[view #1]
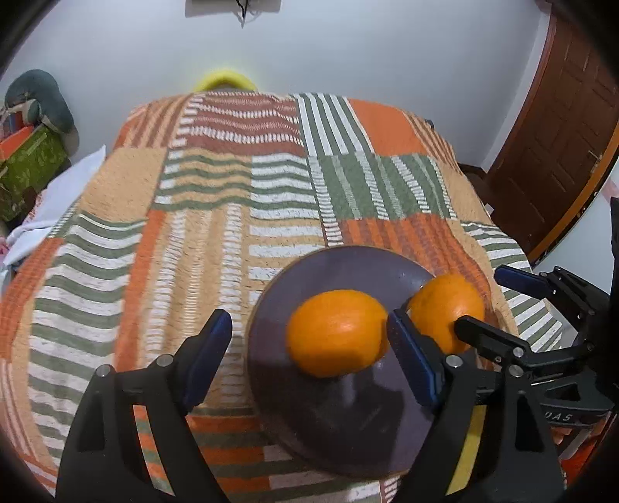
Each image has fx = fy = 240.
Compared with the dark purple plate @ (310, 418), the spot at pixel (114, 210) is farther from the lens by 0.072 metres.
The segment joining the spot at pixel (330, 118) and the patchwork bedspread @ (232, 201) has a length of 0.258 metres.
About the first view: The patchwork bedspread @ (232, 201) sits 0.237 metres from the camera.
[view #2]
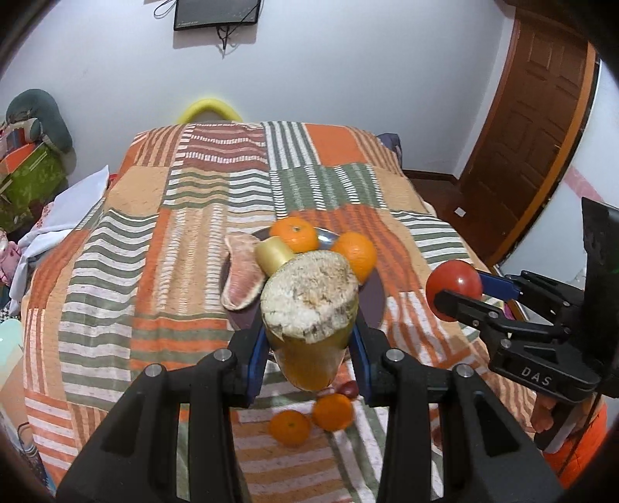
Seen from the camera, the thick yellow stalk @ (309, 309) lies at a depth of 0.081 metres.
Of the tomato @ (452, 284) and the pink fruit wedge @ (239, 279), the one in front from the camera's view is the tomato.
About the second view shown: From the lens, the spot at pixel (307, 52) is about 0.915 metres away.
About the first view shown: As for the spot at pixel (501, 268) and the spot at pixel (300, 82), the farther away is the spot at pixel (300, 82).
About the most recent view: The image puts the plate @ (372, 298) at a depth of 0.274 metres.
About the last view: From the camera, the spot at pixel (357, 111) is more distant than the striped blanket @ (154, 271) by 1.023 metres.
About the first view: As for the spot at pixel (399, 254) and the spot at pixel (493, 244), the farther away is the spot at pixel (493, 244).
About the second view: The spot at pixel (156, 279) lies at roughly 0.234 metres from the camera.
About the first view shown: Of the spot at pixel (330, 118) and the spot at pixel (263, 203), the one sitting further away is the spot at pixel (330, 118).
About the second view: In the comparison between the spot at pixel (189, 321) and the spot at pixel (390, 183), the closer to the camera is the spot at pixel (189, 321).
